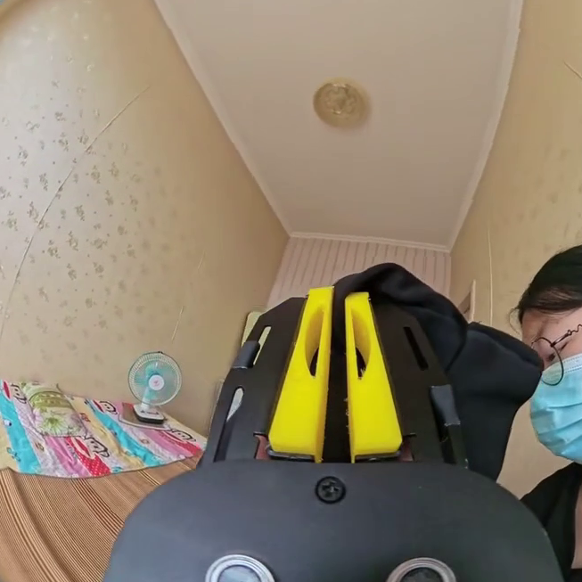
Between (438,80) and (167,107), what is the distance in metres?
2.36

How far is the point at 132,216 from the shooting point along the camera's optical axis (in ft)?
5.90

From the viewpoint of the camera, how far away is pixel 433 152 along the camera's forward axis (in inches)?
81.88

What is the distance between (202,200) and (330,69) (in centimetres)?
171.3

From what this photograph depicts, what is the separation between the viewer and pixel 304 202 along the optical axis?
10.901 ft

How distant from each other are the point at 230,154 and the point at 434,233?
9.328ft

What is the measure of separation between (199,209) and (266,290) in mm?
1546

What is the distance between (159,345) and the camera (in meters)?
2.12

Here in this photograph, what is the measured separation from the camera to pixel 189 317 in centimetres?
243.8

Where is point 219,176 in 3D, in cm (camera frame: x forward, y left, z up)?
(258.5, 81.2, 122.2)

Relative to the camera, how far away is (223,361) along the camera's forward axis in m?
2.91

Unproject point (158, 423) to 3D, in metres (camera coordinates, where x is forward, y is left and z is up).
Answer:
(1.636, 1.035, -0.961)

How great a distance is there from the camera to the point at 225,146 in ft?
8.42

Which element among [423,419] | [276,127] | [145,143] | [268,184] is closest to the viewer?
[423,419]

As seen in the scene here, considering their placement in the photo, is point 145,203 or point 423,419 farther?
point 145,203

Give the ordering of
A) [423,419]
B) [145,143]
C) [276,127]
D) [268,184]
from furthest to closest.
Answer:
1. [268,184]
2. [276,127]
3. [145,143]
4. [423,419]

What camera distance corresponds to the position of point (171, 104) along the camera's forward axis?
1.84 m

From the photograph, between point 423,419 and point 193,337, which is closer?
point 423,419

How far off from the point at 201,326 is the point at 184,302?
1.164 feet

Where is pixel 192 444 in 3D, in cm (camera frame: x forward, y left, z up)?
(150.7, 71.5, -102.3)

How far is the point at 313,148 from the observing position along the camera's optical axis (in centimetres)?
252.8

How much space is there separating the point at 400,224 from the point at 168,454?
11.438 feet

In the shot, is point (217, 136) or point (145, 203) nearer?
point (145, 203)
